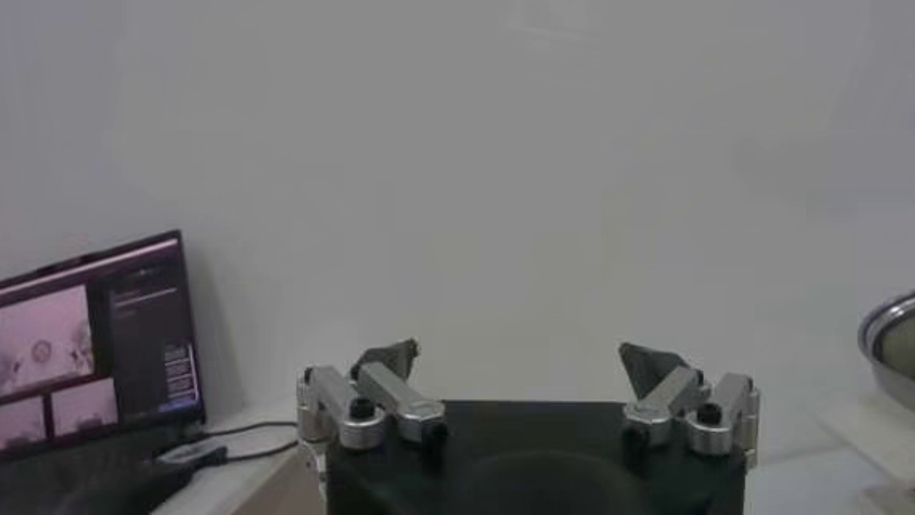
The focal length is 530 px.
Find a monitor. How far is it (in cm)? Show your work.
Location: (90, 337)
Edge pixels: (66, 263), (101, 437)
Size in pixels = sqrt((101 - 66)^2 + (437 - 263)^2) = 177 px
Actual size: about 22.7 cm
Distance = focal length * actual size / size in pixels = 530 * 22.7 / 177 = 68.0 cm
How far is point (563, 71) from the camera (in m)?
0.632
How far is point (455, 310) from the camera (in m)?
0.653
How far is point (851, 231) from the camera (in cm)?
60.2
